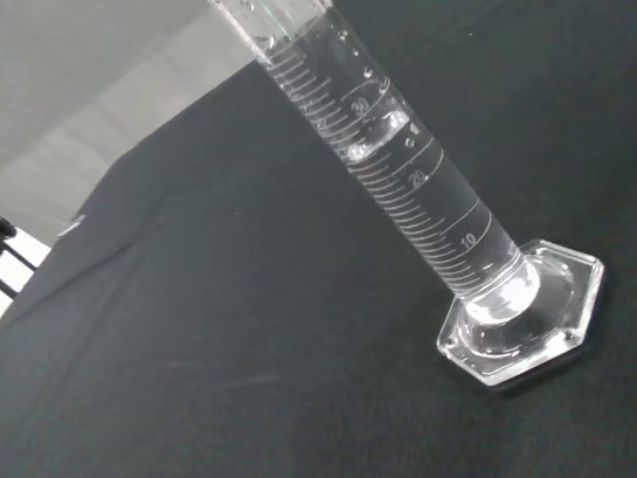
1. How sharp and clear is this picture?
The image is a little soft and grainy, though the main markings can still be read.
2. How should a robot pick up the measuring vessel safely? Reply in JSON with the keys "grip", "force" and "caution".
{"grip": "around the upright tube, above the base", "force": "gentle but firm", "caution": "keep it upright so the liquid does not spill"}
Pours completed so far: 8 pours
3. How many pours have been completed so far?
8 pours
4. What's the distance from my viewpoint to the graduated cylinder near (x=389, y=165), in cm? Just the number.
20.8
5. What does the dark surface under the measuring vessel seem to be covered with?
Black fabric, by the look of it
